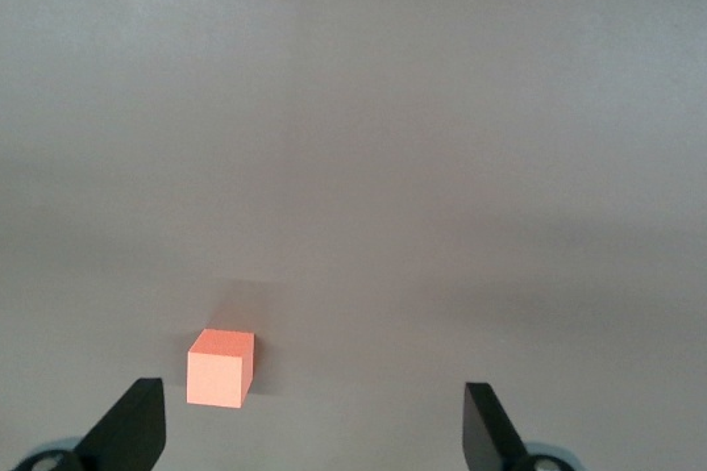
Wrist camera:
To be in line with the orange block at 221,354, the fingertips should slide 12.7cm left.
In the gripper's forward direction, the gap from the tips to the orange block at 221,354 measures 37.3cm.
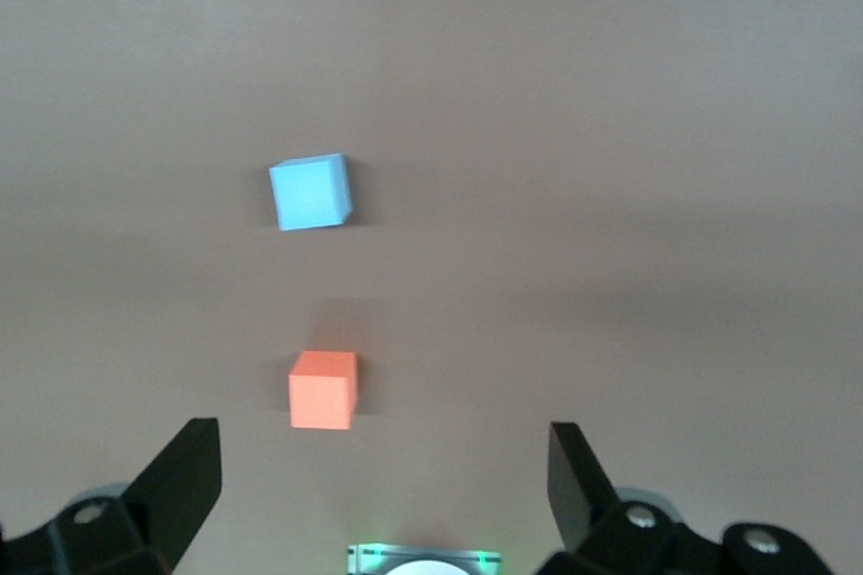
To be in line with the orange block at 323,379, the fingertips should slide 9.4cm left.
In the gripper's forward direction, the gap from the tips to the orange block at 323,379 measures 40.5cm.
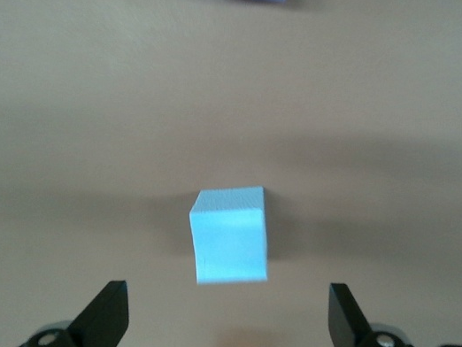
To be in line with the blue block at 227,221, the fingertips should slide 0.9cm left.
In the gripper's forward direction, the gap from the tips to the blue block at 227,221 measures 11.2cm.
